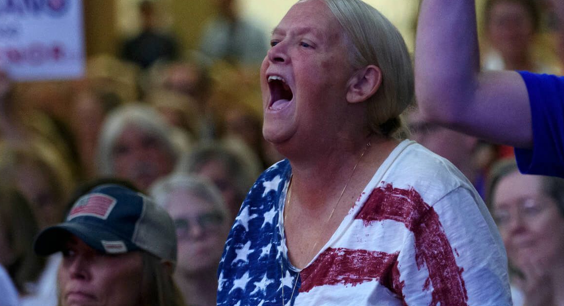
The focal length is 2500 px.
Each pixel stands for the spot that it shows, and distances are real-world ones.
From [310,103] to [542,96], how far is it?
1.75 ft

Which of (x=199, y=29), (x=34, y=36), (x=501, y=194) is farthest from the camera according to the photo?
(x=199, y=29)

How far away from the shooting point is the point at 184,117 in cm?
1412

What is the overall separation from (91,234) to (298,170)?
1.06 meters

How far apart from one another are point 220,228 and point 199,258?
17 centimetres

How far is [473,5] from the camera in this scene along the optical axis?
4.58 meters

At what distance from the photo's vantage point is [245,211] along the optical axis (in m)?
5.32

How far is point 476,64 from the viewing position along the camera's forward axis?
452 cm

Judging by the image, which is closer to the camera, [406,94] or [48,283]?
[406,94]

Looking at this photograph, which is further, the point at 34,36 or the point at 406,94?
the point at 34,36

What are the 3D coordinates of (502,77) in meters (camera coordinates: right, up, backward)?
(0.41, 0.14, -4.63)

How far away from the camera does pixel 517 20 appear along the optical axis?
422 inches

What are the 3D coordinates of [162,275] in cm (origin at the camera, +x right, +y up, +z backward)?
(-30, -31, -632)

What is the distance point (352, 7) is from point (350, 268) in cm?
66

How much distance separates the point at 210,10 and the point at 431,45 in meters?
22.2

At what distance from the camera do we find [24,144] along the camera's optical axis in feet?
36.6

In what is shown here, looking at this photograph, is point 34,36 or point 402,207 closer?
point 402,207

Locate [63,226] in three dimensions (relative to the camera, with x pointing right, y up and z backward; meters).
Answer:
(-0.52, -0.18, -6.01)

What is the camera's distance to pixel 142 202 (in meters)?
6.34

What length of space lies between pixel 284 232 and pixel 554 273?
96.0 inches

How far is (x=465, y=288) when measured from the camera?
463cm

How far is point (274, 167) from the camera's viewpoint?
5.56 meters

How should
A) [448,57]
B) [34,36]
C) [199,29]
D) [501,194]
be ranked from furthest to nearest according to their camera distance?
[199,29], [34,36], [501,194], [448,57]
